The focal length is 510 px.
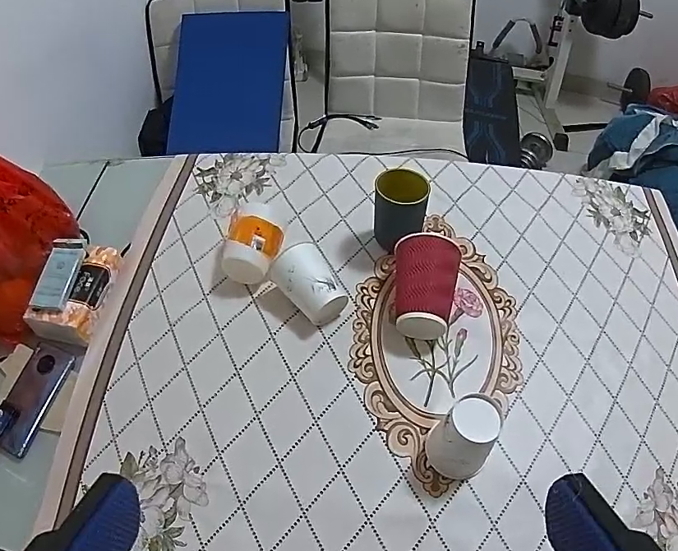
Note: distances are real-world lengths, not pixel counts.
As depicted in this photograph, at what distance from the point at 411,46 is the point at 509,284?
929 millimetres

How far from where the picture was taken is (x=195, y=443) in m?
0.548

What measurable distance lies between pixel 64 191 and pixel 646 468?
3.436ft

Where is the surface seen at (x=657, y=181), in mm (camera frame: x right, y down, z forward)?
(1156, -374, 1556)

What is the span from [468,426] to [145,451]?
0.370 meters

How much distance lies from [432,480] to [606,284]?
1.350 ft

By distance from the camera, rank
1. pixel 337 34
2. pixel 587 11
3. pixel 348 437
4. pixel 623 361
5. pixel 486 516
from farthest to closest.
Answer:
pixel 587 11
pixel 337 34
pixel 623 361
pixel 348 437
pixel 486 516

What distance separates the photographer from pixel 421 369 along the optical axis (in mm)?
607

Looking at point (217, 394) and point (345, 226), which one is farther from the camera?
point (345, 226)

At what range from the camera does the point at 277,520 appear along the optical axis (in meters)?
0.491

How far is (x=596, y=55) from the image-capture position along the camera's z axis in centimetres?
231.2

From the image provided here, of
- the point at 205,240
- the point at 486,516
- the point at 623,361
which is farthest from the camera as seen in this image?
the point at 205,240

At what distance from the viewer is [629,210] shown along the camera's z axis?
0.803m

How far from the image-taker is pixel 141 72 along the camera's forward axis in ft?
4.273

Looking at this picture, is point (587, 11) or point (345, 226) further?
point (587, 11)

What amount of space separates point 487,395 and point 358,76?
1112 mm

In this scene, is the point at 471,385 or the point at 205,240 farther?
the point at 205,240

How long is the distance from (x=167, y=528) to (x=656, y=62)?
3.031m

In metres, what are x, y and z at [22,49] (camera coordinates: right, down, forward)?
(-0.602, -0.453, 0.762)

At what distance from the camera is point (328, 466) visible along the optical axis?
1.743ft

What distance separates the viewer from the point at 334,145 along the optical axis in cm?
139.7

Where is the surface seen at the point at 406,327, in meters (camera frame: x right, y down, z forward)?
(0.083, 0.063, 0.613)

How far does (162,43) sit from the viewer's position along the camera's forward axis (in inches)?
51.74
